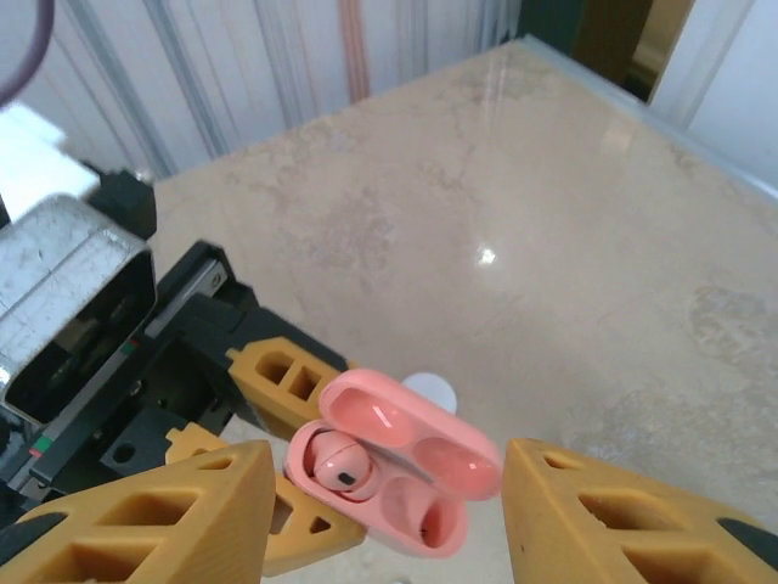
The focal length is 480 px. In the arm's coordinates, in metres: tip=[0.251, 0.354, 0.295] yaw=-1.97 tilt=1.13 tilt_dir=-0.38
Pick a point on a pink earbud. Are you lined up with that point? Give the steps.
Pink earbud: at (342, 465)
Spot straight below the gripper: (398, 527)
Offset right in the picture ≈ -0.016 m
Offset up in the picture ≈ 0.014 m
Picture right, in the arm's axes = (cos(yaw), sin(yaw)) = (cos(-1.97), sin(-1.97)) = (-0.389, -0.921)
Picture up, in the arm's axes = (-sin(yaw), cos(yaw)) = (0.921, -0.389)
Move = offset right * picture right + offset up * picture up = -0.016 * (-0.389, -0.921) + 0.014 * (0.921, -0.389) = (0.019, 0.009) m
Target = tip + move = (0.251, 0.354) + (0.019, 0.009) = (0.270, 0.363) m
Length of the move = sqrt(0.019^2 + 0.009^2) = 0.021 m
Lined up (within 0.02 m)? 0.021 >= 0.02, so no
